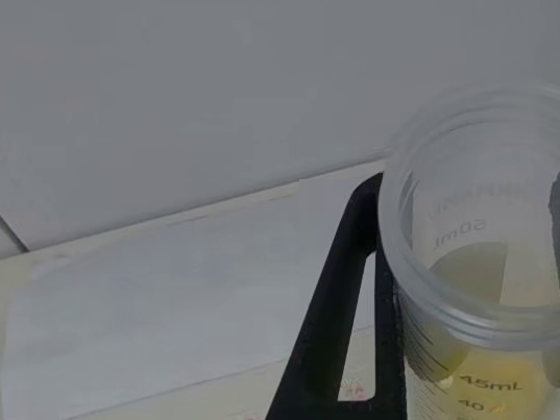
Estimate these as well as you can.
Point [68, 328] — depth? Looks like 357 mm.
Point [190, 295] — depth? Looks like 358 mm.
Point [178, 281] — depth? Looks like 365 mm.
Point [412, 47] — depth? Looks like 350 mm.
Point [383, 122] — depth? Looks like 383 mm.
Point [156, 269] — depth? Looks like 373 mm.
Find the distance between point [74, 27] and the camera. About 325 mm.
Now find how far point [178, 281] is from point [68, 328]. I get 55 mm.
